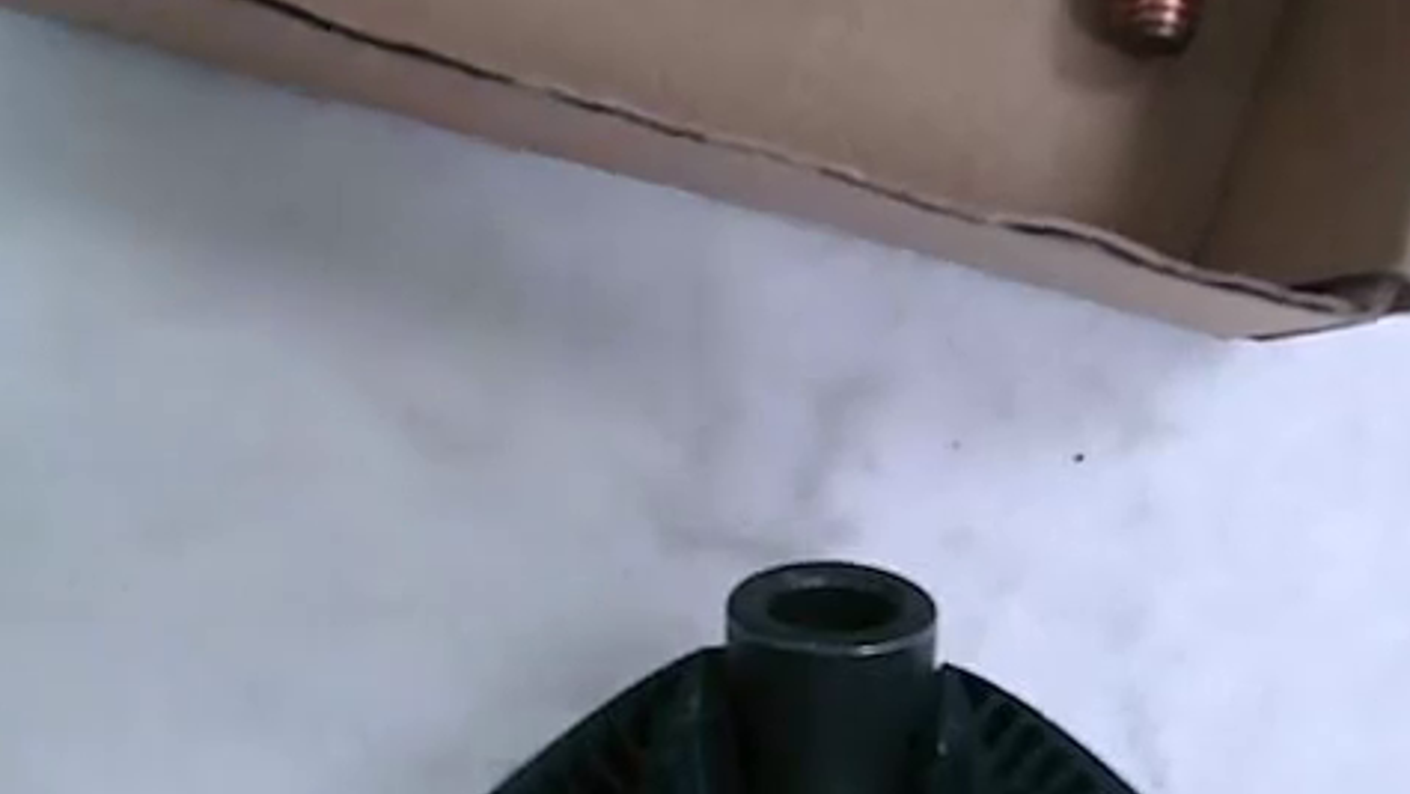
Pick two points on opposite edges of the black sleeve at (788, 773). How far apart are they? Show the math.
Real size ≈ 2.1 cm
Endpoints: (711, 766), (930, 788)
Size in the image = sqrt((930 - 711)^2 + (788 - 766)^2) = 220 px
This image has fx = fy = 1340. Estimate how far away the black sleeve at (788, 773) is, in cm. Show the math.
Distance = focal length * real size / size in the image = 1340 * 2.1 / 220 = 12.8 cm
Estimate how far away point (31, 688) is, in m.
0.148
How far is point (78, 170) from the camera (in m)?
0.147
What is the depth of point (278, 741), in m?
0.150
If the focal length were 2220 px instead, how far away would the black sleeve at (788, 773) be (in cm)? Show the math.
Distance = focal length * real size / size in the image = 2220 * 2.1 / 220 = 21.2 cm
